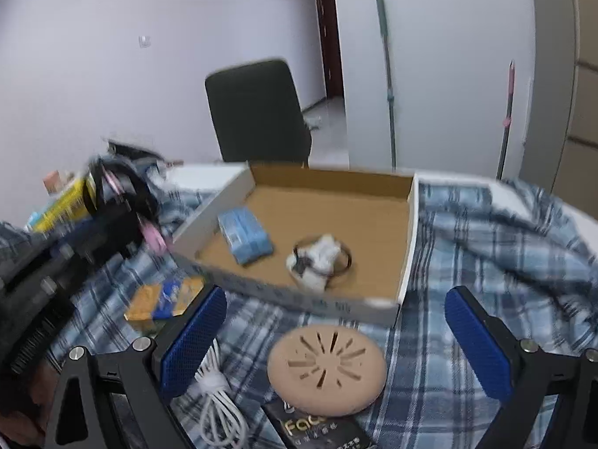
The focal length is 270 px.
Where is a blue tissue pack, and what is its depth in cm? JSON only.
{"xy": [247, 240], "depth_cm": 26.9}
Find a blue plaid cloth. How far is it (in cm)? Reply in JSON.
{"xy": [532, 274], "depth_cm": 19.8}
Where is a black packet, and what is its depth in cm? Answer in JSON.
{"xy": [306, 435], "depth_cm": 12.2}
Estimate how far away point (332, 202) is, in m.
0.353
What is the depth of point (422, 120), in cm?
124.6
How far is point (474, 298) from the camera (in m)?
0.093
